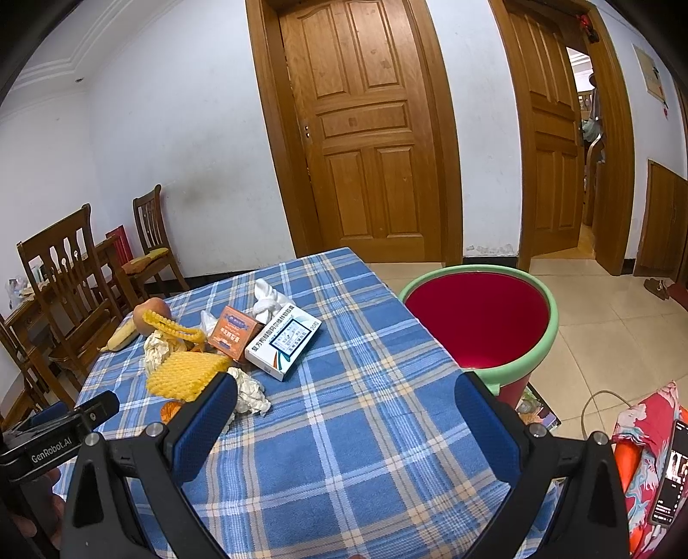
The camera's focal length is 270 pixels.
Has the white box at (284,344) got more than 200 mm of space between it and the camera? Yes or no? Yes
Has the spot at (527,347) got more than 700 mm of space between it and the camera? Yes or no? No
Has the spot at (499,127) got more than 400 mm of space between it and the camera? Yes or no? Yes
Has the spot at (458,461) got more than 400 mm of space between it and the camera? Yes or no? No
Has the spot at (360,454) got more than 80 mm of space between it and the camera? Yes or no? Yes
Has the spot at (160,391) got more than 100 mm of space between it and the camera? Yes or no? Yes
